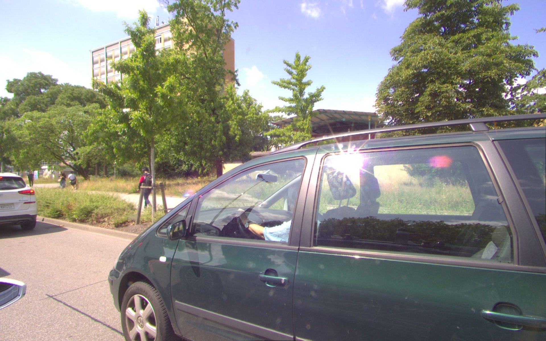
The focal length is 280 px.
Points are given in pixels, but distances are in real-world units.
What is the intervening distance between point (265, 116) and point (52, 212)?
11.7 m

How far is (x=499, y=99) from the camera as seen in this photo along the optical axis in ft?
42.6

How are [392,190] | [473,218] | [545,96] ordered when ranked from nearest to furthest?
[392,190] < [473,218] < [545,96]

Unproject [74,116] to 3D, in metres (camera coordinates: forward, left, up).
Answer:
(27.68, 19.71, 5.70)

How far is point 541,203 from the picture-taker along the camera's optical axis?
44.2 inches

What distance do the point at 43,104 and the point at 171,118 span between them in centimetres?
5616

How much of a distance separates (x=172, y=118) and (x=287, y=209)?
6.27m

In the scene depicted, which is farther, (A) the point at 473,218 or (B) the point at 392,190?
(A) the point at 473,218

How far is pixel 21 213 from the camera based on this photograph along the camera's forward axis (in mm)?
7525

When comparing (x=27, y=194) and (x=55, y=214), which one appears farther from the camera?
(x=55, y=214)

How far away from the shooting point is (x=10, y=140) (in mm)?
15388

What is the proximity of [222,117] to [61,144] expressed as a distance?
18.1 metres

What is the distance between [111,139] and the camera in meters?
18.4

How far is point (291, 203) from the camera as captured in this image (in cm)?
340

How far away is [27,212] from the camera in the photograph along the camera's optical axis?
768cm

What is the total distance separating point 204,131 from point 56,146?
24.0 meters

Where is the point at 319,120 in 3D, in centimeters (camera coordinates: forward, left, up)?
(4882, -800, 930)

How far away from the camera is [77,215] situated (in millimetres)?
9003

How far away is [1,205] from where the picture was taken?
728cm

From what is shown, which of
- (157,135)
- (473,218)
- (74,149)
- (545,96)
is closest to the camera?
(473,218)

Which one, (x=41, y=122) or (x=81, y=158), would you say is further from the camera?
(x=41, y=122)

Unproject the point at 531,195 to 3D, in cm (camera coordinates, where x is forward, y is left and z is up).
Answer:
(112, -104, -8)

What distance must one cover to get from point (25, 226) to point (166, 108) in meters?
5.55
